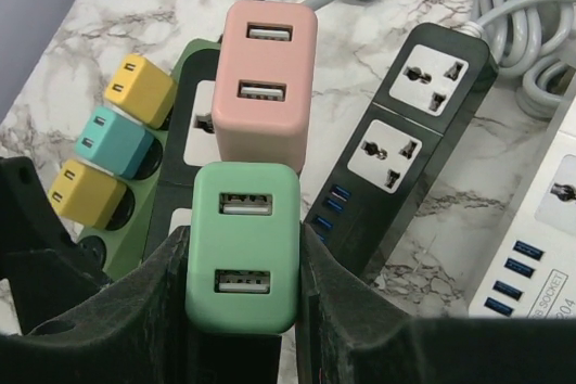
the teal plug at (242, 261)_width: 25 mm.
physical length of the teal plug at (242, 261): 40 mm.
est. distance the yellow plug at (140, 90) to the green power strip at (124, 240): 115 mm.
